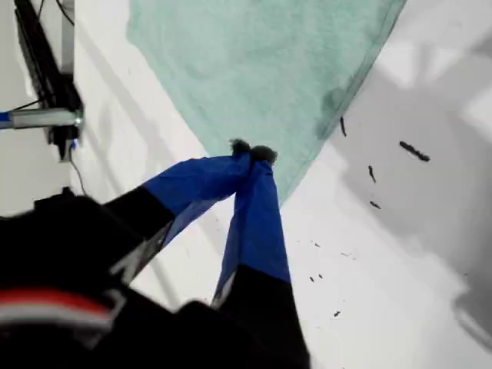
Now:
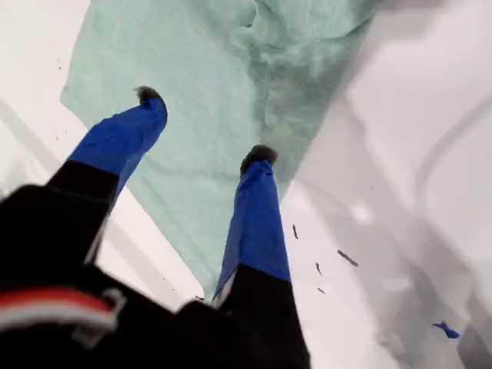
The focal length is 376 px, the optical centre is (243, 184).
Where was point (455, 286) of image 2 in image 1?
out of view
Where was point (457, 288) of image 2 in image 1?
out of view
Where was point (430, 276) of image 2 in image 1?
out of view
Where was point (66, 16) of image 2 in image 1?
out of view
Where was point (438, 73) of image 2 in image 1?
out of view
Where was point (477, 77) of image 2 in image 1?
out of view
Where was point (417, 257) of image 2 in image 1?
out of view
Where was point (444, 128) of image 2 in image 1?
out of view
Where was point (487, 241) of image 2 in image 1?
out of view
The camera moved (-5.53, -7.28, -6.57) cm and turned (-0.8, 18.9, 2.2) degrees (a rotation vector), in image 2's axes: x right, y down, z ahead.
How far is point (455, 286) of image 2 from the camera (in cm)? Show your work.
Same point in image 1: out of view, so can't triangulate
Estimated depth ≈ 23.4 cm
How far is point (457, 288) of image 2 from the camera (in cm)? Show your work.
Same point in image 1: out of view, so can't triangulate
Estimated depth ≈ 23.4 cm
